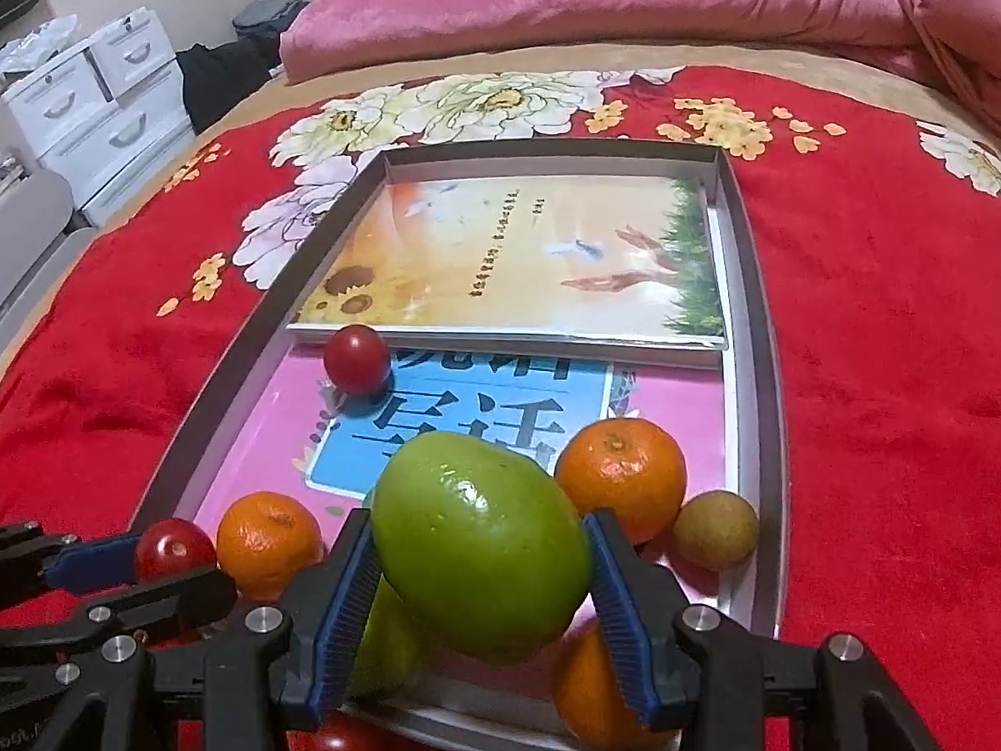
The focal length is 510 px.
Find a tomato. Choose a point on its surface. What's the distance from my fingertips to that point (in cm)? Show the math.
Where the fingertips would meet: pixel (488, 530), depth ≈ 12.9 cm
Tomato: pixel (354, 353), depth ≈ 20.7 cm
Forward = object depth - fingertip depth = 20.7 - 12.9 = 7.8 cm
Right of the fingertips ≈ -5.5 cm
Down from the fingertips ≈ -5.2 cm
Distance = √(forward² + right² + down²) = √(7.8² + (-5.5)² + (-5.2)²) = 10.9 cm
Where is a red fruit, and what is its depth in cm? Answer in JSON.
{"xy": [169, 548], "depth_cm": 13.6}
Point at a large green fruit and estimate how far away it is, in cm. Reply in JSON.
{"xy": [478, 540], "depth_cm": 9.2}
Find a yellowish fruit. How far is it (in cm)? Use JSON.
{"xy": [718, 525], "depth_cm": 13.5}
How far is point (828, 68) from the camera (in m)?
0.39
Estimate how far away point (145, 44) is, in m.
0.96
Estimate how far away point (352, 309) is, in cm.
24.2
